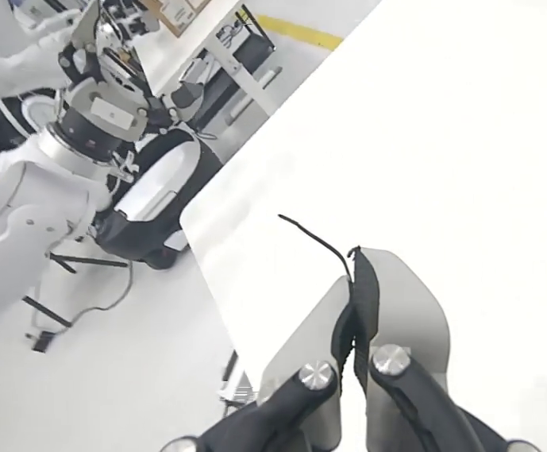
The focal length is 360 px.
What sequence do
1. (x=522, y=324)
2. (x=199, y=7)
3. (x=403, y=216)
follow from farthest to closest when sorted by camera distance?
(x=199, y=7) → (x=403, y=216) → (x=522, y=324)

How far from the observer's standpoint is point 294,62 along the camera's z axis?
2328 mm

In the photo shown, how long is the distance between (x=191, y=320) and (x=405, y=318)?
1712mm

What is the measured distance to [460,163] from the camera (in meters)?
0.369

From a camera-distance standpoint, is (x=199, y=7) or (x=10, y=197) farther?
(x=199, y=7)

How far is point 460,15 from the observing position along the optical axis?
0.477 metres

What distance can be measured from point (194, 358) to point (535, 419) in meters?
1.523

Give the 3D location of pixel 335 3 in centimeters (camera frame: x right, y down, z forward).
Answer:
(41.6, -133.3, 232.4)

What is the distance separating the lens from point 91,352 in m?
2.179

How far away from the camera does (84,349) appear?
2240mm

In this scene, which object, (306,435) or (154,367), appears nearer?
(306,435)

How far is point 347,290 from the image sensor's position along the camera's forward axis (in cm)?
11.5

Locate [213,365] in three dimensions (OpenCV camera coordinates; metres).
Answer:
(-0.220, 0.564, 1.471)

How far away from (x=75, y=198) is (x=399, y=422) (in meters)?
0.487

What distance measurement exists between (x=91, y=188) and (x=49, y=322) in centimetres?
257.3

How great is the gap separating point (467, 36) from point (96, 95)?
0.447 meters

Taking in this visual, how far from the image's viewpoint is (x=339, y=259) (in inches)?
16.47

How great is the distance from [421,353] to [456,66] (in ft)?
1.568

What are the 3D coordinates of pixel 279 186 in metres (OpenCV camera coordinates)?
(0.017, -0.058, 0.583)

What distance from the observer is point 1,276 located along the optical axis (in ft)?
1.634

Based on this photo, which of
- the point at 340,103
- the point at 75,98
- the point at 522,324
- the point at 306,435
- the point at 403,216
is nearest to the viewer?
the point at 306,435

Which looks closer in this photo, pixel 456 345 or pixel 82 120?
pixel 456 345

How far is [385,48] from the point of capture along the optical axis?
56.3 centimetres
